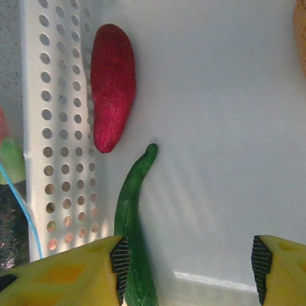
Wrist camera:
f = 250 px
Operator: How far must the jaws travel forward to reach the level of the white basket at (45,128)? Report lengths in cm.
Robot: Around 11.4 centimetres forward.
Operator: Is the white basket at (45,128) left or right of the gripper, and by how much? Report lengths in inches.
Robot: About 4.4 inches to the left.
